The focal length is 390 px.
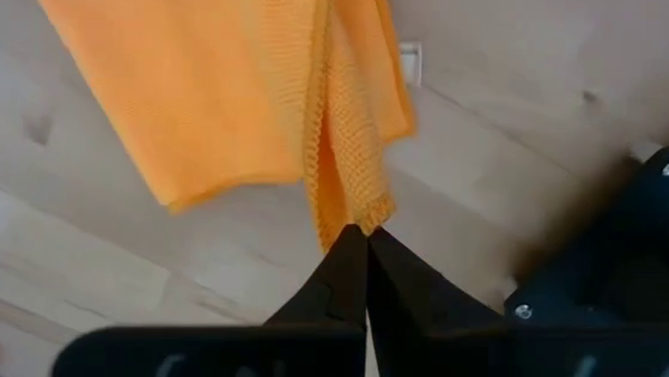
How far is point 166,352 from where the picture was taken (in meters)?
0.04

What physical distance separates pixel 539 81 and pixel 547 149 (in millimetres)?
37

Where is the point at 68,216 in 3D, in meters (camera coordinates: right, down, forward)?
(-0.172, 0.018, 0.250)

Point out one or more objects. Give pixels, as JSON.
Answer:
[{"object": "orange towel", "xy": [353, 204]}]

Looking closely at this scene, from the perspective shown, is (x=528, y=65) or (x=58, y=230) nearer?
(x=528, y=65)

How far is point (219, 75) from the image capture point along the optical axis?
0.20 meters

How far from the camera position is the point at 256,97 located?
0.659 feet

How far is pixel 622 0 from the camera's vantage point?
17.6 cm

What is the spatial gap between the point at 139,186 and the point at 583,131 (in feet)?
0.83

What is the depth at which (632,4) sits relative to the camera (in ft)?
0.58

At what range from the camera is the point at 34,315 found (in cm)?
29.1

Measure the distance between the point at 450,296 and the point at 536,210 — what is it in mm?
185

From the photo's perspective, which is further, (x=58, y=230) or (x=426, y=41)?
(x=58, y=230)

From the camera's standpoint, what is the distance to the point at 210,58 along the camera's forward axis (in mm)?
196

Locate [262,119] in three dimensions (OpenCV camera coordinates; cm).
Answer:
(-3.8, -3.7, 20.5)

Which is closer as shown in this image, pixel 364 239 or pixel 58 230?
pixel 364 239

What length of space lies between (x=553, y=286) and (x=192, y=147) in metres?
0.21

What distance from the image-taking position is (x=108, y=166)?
0.760 feet
